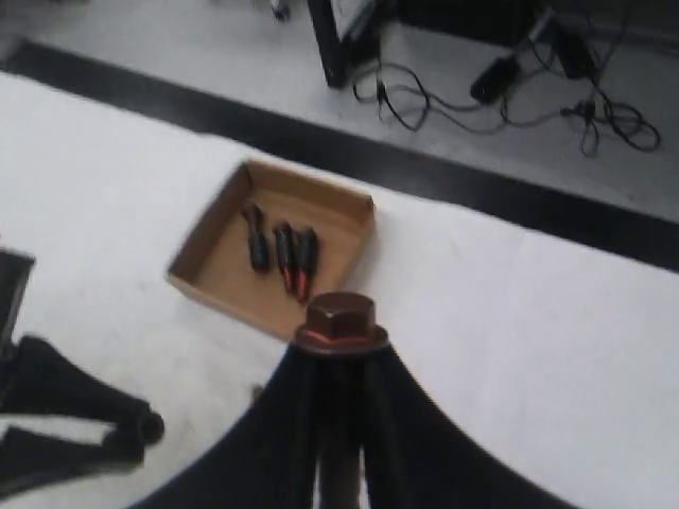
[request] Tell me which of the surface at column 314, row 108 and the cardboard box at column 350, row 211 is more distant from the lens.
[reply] The surface at column 314, row 108 is the more distant one.
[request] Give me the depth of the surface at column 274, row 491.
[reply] The camera is 6.2 centimetres from the surface at column 274, row 491.
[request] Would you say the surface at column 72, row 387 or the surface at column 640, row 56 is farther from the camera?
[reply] The surface at column 640, row 56 is more distant.
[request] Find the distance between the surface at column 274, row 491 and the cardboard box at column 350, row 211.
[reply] That's roughly 46.6 centimetres.
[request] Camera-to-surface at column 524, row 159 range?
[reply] 144.9 centimetres.
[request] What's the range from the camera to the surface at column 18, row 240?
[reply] Approximately 59.9 centimetres.
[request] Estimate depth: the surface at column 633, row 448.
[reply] It's about 38.8 centimetres away.
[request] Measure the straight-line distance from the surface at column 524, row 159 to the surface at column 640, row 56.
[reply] Looks like 51.9 centimetres.
